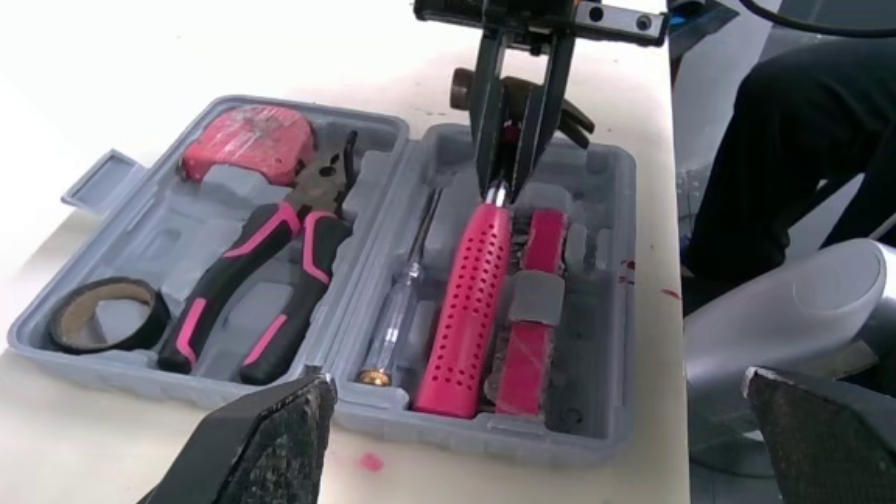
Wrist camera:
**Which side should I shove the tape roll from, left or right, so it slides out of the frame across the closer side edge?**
right

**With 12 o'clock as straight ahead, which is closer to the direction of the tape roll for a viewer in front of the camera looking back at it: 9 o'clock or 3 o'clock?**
3 o'clock

